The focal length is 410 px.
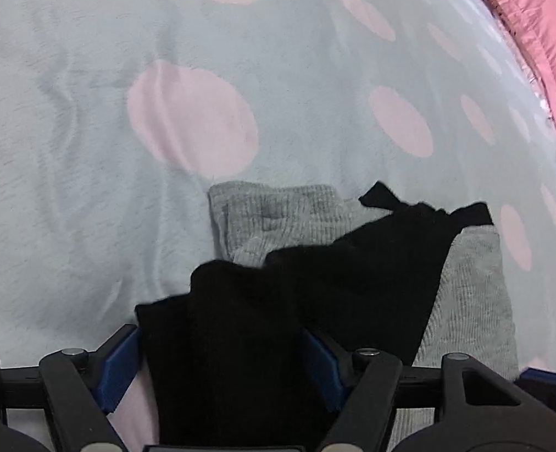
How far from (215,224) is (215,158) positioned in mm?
35

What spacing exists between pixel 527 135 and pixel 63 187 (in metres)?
0.65

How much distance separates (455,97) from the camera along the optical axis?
41.7 centimetres

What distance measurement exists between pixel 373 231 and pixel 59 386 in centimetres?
15.4

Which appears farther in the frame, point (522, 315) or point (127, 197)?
point (522, 315)

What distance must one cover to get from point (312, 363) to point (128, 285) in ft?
0.25

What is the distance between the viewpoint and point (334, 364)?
109 mm

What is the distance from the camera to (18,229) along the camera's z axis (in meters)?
0.13

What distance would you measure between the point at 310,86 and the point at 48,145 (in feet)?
0.57

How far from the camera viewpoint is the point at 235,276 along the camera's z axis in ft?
0.49

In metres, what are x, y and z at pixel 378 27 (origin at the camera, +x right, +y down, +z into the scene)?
(0.110, -0.205, 0.385)

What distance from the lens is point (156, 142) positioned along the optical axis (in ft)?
0.59

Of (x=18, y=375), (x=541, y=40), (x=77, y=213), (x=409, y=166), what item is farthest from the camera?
(x=541, y=40)

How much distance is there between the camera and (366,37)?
354 mm

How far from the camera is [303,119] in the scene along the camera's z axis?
0.796 ft

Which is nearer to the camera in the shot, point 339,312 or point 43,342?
point 43,342

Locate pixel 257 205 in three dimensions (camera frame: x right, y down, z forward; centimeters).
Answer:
(-0.9, -0.9, 18.7)

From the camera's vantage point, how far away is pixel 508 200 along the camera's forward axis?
382 mm

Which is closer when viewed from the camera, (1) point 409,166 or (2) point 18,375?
(2) point 18,375

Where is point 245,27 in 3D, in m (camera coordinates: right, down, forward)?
(-0.019, -0.136, 0.256)

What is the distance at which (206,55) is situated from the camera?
223 millimetres

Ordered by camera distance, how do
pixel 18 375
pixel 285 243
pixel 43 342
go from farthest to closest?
pixel 285 243 > pixel 43 342 > pixel 18 375

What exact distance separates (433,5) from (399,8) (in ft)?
0.59
